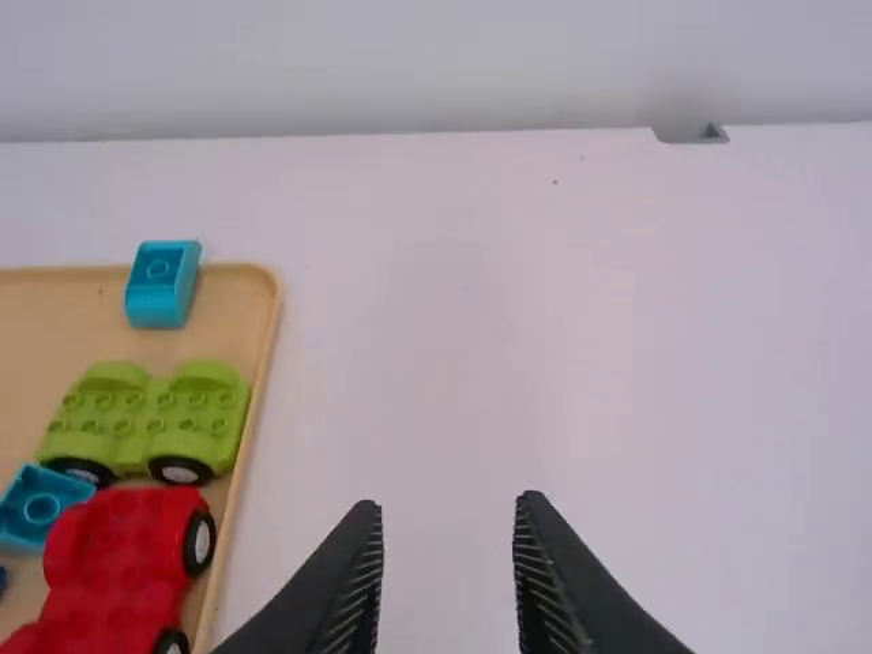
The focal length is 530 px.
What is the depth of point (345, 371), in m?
0.316
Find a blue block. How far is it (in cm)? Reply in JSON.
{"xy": [162, 282], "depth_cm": 32.5}
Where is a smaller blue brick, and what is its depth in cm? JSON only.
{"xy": [41, 504], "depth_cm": 23.6}
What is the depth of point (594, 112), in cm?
51.2
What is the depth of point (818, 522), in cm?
25.6
